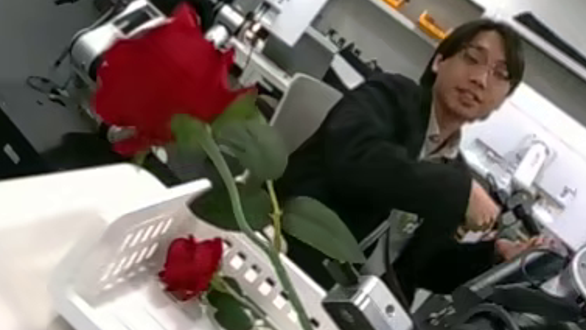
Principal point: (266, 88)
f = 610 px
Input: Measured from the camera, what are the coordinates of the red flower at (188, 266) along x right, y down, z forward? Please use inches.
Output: [-3.7, 8.3, 28.6]
